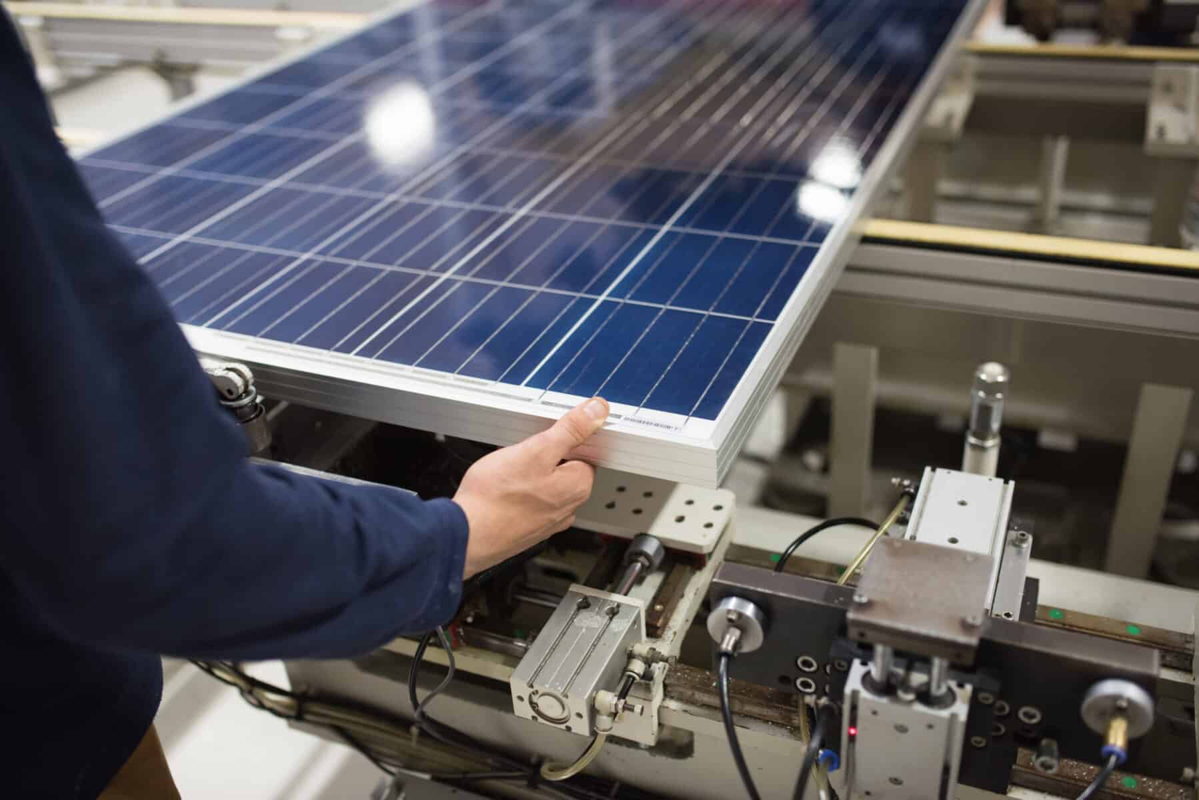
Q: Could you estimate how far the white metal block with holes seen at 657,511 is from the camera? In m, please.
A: ~1.28 meters
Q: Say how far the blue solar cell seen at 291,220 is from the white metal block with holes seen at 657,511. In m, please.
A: ~0.45 meters
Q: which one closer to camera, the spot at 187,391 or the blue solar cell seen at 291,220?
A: the spot at 187,391
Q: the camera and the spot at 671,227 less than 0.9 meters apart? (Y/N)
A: N
